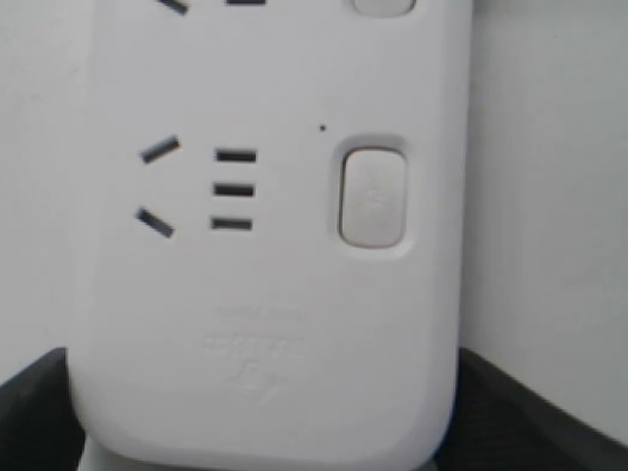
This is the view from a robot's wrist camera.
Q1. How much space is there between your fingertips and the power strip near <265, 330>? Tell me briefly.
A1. The power strip near <265, 330> sits 2.6 centimeters from the gripper's fingertips.

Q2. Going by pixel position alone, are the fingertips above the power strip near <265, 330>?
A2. No.

